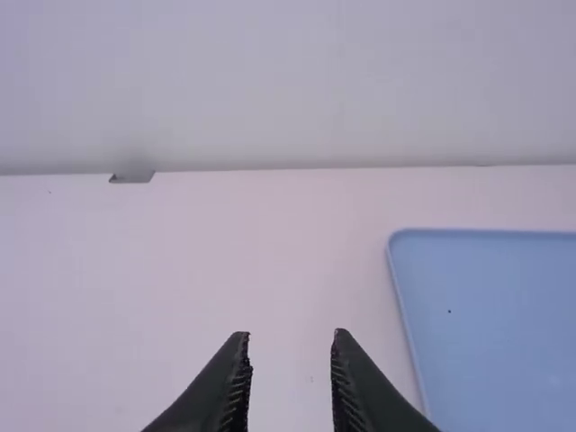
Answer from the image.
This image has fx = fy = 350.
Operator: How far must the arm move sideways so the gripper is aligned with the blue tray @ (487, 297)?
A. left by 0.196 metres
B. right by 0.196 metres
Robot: B
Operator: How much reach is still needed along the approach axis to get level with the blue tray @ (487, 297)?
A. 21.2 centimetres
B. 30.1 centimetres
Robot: A
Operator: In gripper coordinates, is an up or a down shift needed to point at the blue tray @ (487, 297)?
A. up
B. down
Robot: B
